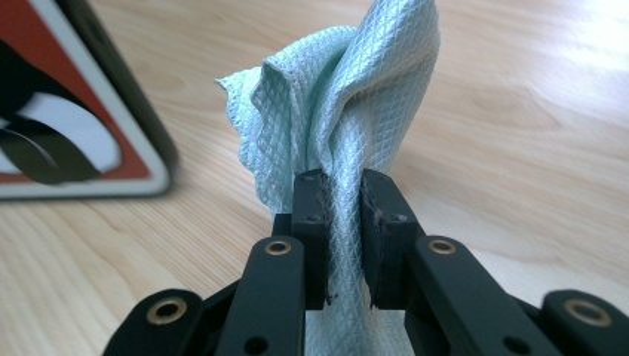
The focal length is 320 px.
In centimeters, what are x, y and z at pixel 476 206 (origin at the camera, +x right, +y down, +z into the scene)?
(7.2, 1.3, 14.0)

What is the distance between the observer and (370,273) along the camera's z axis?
0.082 meters

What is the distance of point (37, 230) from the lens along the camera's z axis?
0.190 meters

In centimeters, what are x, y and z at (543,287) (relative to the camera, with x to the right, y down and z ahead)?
(8.8, 4.1, 12.2)

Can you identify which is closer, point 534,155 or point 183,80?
point 534,155

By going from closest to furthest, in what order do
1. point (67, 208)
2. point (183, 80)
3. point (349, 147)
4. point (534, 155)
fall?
point (349, 147) < point (534, 155) < point (67, 208) < point (183, 80)

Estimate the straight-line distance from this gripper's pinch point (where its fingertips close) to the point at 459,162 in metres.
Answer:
0.072

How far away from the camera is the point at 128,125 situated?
14.3cm

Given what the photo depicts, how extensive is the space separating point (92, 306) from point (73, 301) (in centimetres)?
1.3

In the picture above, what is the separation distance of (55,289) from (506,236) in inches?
8.68

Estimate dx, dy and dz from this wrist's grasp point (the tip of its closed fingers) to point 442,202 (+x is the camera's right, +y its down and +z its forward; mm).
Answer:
(49, 4, 32)

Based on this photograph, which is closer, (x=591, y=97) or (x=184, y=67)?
(x=591, y=97)

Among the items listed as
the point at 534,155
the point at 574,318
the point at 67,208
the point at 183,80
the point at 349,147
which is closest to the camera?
the point at 574,318

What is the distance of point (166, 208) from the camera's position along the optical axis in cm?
17.6

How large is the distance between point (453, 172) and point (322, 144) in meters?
0.082

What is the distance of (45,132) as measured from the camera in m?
0.154

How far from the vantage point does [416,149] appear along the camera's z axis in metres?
0.158

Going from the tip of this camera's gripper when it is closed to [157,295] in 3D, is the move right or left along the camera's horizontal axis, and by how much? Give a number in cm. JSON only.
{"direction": "left", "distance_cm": 3.8}

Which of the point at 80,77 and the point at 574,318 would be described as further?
the point at 80,77

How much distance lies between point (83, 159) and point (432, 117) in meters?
0.179

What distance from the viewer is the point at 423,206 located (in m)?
0.146

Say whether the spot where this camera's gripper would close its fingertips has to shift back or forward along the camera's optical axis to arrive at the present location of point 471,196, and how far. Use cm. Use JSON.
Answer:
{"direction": "forward", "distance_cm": 3.0}

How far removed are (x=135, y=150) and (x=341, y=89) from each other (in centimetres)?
11.3

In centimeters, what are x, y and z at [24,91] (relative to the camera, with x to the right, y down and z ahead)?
(-12.4, -3.7, 13.7)

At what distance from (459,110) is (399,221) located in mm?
113

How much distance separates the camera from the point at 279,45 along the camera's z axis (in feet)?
0.708

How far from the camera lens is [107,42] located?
0.127 m
